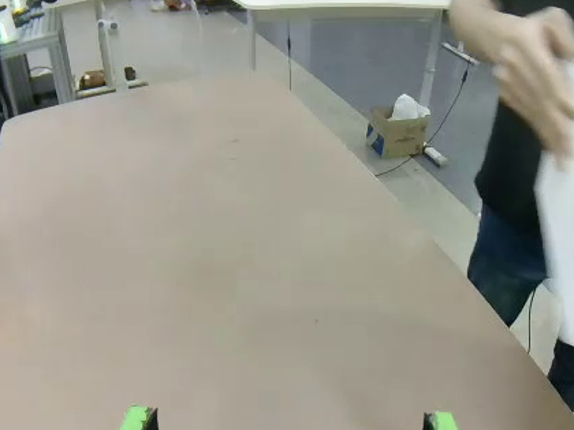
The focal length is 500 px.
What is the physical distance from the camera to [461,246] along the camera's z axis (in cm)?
207.6

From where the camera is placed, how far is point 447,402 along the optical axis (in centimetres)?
44.2

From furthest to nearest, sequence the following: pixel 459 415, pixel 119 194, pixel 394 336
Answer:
pixel 119 194 → pixel 394 336 → pixel 459 415

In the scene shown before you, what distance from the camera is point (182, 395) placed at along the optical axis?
44.4 cm

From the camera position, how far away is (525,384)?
1.499ft

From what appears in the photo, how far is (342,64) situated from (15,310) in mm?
3644

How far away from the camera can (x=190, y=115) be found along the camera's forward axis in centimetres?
92.3

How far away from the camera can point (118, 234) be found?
0.64 meters

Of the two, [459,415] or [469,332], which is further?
[469,332]

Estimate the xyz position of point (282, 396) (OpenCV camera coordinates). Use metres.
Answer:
(-0.003, 0.174, 0.446)

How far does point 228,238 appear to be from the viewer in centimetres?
63.2

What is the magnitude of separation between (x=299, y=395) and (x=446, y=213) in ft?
6.49

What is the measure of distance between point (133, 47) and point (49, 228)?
4057 mm

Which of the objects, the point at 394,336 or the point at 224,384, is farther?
the point at 394,336

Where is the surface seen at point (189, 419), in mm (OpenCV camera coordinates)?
(-91, 191, 422)

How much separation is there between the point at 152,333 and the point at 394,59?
154.69 inches

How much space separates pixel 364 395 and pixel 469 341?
0.14m

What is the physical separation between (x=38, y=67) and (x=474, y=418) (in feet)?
11.05

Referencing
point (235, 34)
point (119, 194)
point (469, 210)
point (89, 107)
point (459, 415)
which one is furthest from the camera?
point (235, 34)

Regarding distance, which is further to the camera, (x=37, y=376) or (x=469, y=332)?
(x=469, y=332)

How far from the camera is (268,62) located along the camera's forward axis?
11.967ft

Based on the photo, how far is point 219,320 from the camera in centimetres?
52.1

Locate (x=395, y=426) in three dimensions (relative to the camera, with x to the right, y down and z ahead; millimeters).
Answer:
(105, 196, 421)
